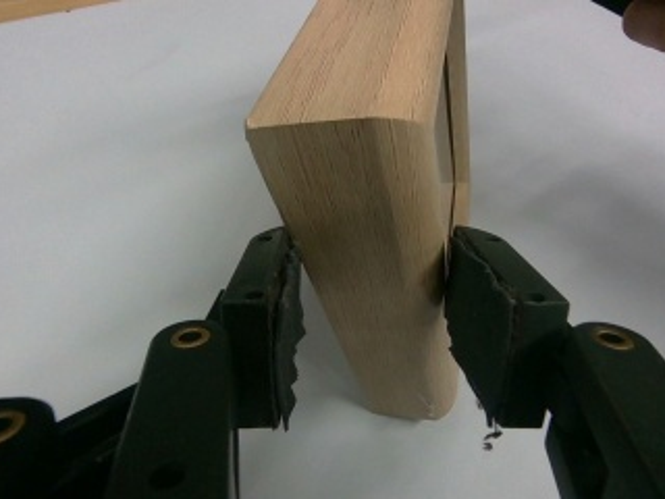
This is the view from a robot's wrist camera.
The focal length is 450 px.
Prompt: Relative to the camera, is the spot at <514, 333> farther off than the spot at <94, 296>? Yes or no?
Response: no

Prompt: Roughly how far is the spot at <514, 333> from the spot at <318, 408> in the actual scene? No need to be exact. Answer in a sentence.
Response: My estimate is 10 centimeters.

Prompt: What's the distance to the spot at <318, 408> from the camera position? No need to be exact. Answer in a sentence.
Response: It's about 16 centimeters away.

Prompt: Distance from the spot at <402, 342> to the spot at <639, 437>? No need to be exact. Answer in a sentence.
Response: That's roughly 6 centimeters.

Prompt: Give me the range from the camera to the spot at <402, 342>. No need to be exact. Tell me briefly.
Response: 10 centimeters, roughly.

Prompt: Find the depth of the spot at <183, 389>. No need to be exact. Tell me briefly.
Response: Estimated at 6 centimeters.

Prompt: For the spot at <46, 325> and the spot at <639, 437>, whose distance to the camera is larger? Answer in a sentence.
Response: The farther one is the spot at <46, 325>.

